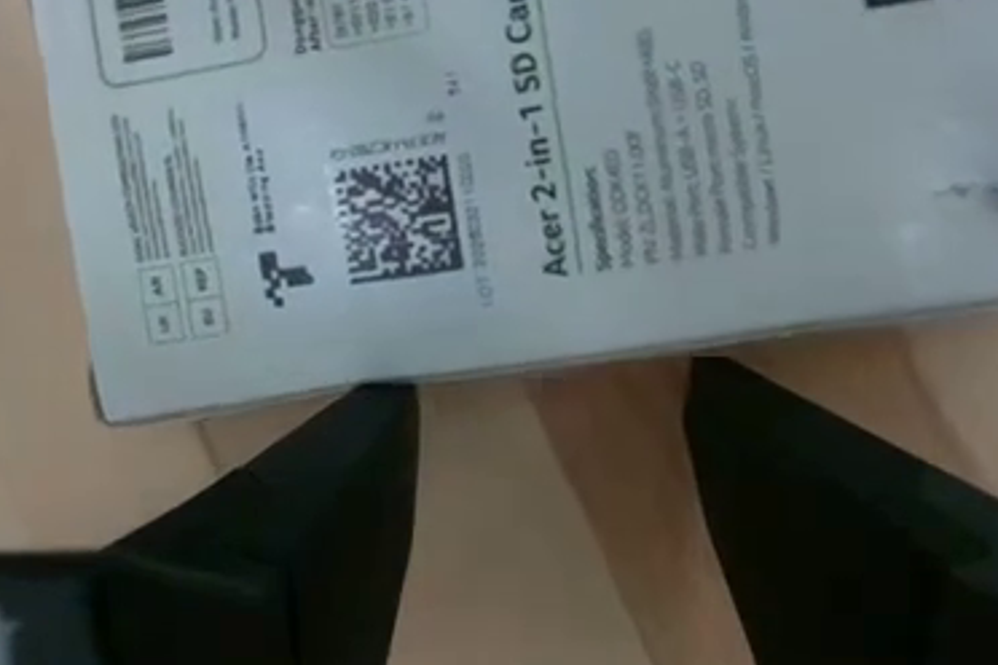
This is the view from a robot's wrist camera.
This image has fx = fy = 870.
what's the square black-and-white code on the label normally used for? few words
scanning to identify or track the product
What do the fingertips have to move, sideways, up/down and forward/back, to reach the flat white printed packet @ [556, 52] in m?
0.003 metres left, then 0.044 metres up, then 0.006 metres back
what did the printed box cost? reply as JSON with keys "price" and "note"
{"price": null, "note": "can't tell the price from the photo"}
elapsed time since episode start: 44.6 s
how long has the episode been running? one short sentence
The episode has been running for 44.6 s.
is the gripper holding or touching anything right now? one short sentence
The fingertips reach the edge of the printed box, but the jaws are apart and I can't tell if they're touching it.
